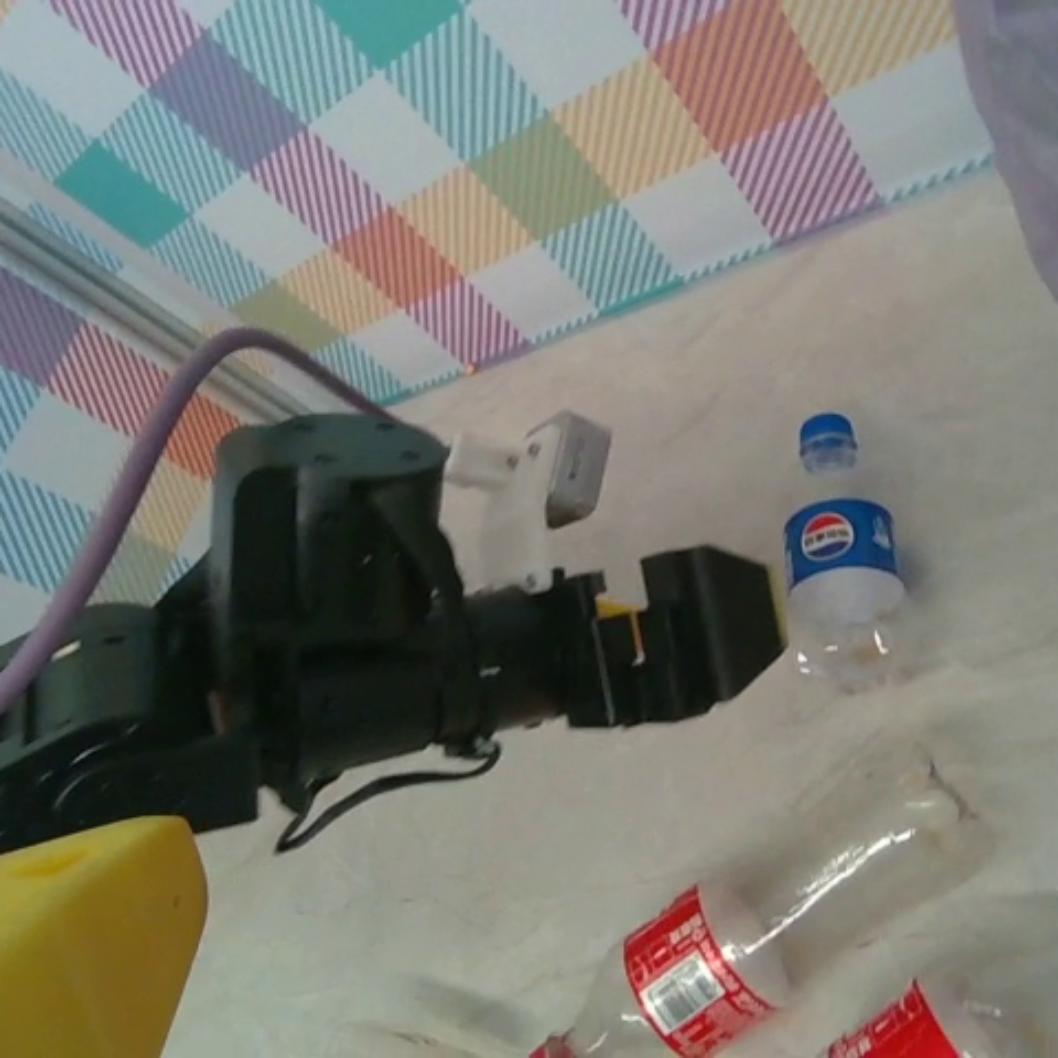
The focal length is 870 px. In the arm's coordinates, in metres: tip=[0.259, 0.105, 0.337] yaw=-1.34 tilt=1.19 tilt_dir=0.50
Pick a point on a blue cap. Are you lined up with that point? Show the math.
Blue cap: at (829, 424)
Going straight down, the gripper lands: right of the picture
Offset right in the picture ≈ -0.045 m
Offset up in the picture ≈ 0.316 m
Picture right, in the arm's axes = (cos(yaw), sin(yaw)) = (cos(-1.34), sin(-1.34)) = (0.229, -0.973)
Picture up, in the arm's axes = (-sin(yaw), cos(yaw)) = (0.973, 0.229)
Move = offset right × picture right + offset up × picture up = -0.045 × (0.229, -0.973) + 0.316 × (0.973, 0.229) = (0.297, 0.116) m
Target = tip + move = (0.259, 0.105) + (0.297, 0.116) = (0.556, 0.221) m
Length of the move = √(0.297² + 0.116²) = 0.319 m
Lined up (within 0.02 m)? 0.319 ≥ 0.02, so no
